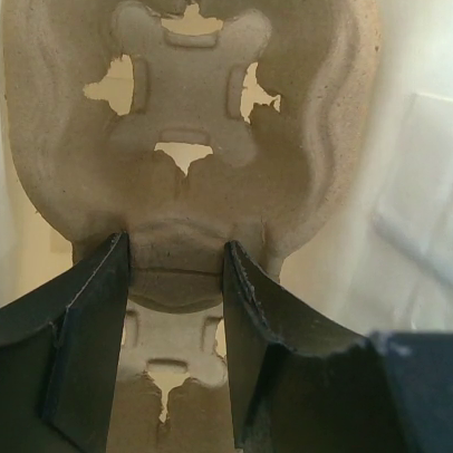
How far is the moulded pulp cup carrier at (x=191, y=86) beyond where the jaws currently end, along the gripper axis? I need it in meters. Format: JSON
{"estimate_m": 0.038}
